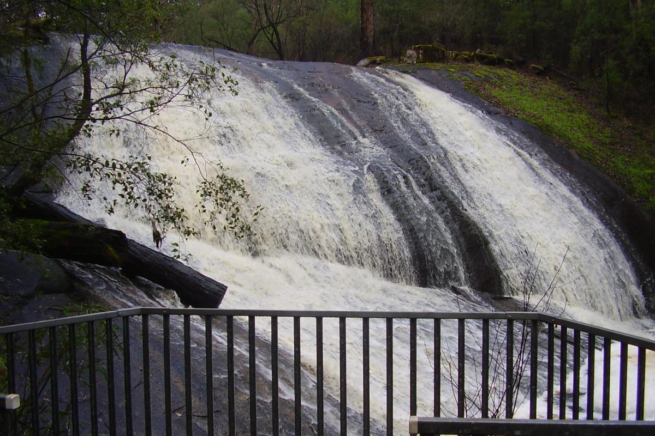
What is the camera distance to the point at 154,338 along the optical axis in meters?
6.41

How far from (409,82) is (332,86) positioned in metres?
2.98

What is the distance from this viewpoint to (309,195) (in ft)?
40.0

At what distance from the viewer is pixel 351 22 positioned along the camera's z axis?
3064 cm

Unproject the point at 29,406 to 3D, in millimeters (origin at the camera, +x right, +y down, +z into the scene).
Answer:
(-2090, 1321, 4512)

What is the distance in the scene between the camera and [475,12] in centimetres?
2736

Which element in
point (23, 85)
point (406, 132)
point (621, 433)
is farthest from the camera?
point (406, 132)

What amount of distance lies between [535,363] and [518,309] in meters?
7.34

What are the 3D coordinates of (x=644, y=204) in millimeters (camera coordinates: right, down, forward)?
(7848, -331, 15953)

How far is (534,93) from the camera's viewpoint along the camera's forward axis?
21.2 meters

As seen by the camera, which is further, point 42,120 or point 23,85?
point 23,85

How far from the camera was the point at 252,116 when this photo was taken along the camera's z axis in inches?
552

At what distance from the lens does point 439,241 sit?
12406 millimetres

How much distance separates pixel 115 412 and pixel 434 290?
7.53m

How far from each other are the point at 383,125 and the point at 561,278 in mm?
5492

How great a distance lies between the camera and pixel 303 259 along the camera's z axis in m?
11.1

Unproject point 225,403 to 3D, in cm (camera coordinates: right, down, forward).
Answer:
(-89, 161, 559)

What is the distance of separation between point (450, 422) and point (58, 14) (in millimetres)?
5725

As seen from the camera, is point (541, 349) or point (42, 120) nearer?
point (42, 120)

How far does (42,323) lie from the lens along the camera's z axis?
135 inches

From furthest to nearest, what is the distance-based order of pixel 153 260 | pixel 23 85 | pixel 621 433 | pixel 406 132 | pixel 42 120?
pixel 406 132 → pixel 23 85 → pixel 153 260 → pixel 42 120 → pixel 621 433

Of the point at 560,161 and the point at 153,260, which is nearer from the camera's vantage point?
the point at 153,260

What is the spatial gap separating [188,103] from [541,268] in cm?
788
